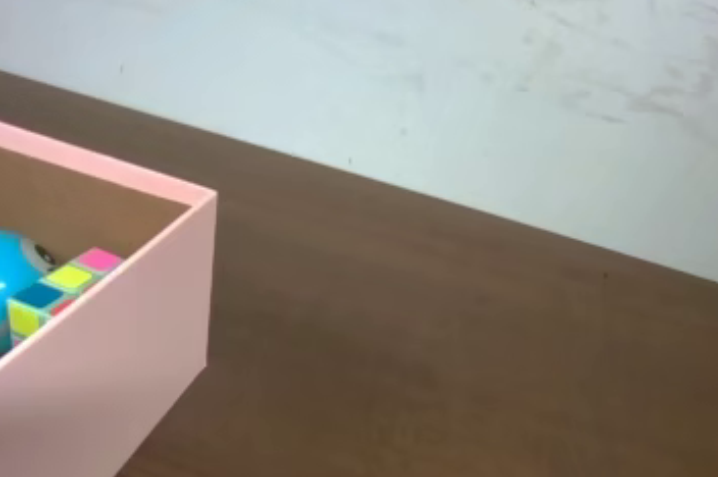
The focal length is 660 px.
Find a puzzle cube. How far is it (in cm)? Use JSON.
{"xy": [47, 296], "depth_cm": 28.3}
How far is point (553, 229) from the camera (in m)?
0.626
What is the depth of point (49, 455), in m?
0.228
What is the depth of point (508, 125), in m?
0.581
